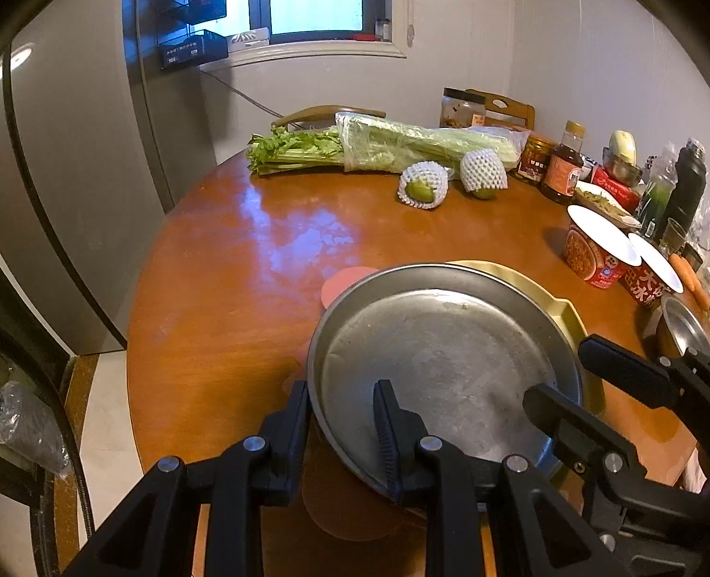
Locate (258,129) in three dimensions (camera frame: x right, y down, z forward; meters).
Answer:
(-0.433, -0.744, 1.130)

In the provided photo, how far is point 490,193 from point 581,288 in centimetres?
16.9

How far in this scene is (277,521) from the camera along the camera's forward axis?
0.331 ft

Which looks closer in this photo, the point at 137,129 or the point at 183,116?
the point at 137,129

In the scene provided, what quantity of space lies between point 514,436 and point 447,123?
0.59 metres

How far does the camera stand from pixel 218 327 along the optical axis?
0.19 metres

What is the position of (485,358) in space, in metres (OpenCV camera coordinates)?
(0.071, 0.037, 0.142)

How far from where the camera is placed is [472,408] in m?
0.13

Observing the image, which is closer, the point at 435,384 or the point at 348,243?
the point at 435,384

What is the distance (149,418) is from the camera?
0.432ft

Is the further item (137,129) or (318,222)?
(137,129)

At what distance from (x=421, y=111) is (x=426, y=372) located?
146.7cm

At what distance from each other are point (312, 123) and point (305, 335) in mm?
1256

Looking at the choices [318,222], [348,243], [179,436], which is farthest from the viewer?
[318,222]

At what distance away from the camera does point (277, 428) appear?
84 millimetres

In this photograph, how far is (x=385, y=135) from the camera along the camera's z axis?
0.34m

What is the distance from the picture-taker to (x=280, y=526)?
0.10 m

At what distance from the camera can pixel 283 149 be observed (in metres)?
0.34

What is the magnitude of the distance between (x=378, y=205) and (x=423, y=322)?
19.9 centimetres

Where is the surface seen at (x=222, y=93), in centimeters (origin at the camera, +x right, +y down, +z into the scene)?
(-56.1, -87.4, 95.3)

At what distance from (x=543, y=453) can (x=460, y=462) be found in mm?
75

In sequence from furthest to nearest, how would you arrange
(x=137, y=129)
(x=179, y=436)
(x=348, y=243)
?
1. (x=137, y=129)
2. (x=348, y=243)
3. (x=179, y=436)

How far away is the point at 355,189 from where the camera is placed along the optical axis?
0.35m
